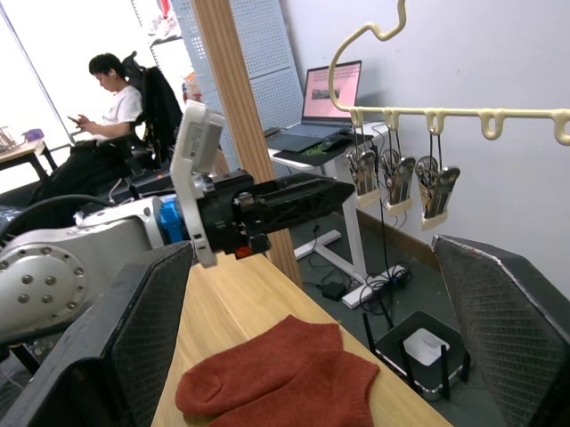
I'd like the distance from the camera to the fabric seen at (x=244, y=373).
approximately 37.9 cm
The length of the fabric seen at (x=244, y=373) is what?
approximately 19.1 cm
